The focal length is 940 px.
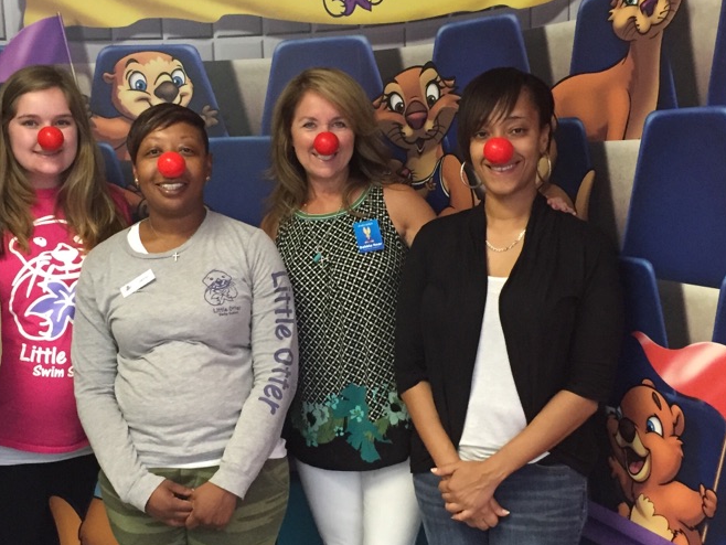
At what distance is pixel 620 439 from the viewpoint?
79.9 inches

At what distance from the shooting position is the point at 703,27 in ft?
5.91

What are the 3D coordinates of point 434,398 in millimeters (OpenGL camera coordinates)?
(144, -257, -1916)

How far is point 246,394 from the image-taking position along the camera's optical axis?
1.99 m

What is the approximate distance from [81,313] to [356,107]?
2.57 ft

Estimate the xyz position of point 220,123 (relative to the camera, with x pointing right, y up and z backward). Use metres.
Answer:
(-0.40, 0.42, -2.65)

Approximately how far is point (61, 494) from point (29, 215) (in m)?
0.69

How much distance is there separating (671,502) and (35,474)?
1.42 m

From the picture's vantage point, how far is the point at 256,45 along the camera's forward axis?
104 inches

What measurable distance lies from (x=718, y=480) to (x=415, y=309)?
67 centimetres

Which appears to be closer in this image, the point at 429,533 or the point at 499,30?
the point at 429,533

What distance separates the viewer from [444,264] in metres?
1.93

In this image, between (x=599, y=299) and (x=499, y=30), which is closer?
(x=599, y=299)

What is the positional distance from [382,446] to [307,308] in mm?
355

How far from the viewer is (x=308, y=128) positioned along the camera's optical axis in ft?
7.20

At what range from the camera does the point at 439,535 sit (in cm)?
192

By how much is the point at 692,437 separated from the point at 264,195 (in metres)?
1.35

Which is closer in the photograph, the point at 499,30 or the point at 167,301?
the point at 167,301

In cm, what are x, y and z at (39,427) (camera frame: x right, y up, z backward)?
(-75, -36, -214)

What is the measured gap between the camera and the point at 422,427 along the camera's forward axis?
1.91 m

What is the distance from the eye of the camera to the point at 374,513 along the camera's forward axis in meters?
2.15
